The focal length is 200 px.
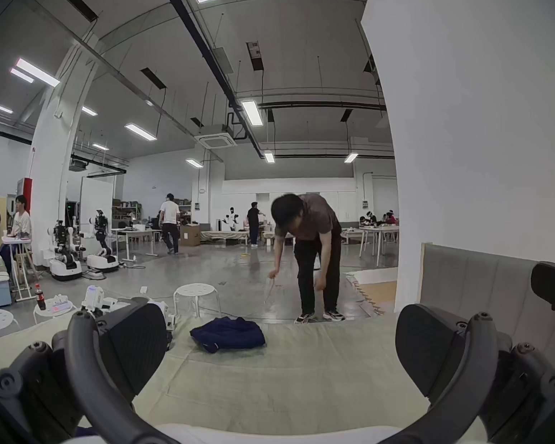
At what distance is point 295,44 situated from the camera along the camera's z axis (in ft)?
12.578

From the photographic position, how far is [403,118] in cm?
114.8

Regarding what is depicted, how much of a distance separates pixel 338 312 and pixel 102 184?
5900 millimetres

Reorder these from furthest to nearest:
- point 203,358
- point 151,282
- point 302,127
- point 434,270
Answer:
point 302,127 > point 151,282 > point 434,270 > point 203,358

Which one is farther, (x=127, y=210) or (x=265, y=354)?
(x=127, y=210)

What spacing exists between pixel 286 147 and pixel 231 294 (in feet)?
28.371

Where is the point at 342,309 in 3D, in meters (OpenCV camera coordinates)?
(0.707, 0.972, 2.045)

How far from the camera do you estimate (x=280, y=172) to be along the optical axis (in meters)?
9.211

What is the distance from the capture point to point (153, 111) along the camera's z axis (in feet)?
20.534

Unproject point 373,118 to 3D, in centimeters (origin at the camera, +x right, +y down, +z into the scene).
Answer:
(425.9, -454.9, 765.1)

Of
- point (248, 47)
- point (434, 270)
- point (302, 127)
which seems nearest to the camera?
point (434, 270)

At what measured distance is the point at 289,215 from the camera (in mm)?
1460

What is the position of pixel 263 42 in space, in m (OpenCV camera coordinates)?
(-0.383, -4.465, 3.776)

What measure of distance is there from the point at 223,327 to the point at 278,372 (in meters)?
0.315

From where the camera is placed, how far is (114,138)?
772.1 centimetres

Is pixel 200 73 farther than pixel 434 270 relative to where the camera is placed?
Yes

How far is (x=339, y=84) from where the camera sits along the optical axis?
5.400 m

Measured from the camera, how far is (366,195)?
9.089m

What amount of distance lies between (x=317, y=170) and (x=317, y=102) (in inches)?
199.80

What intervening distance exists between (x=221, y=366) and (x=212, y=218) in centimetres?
907.5

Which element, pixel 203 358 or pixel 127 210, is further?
pixel 127 210

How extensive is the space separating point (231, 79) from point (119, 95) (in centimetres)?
415.8

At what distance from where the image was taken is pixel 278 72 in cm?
503.6
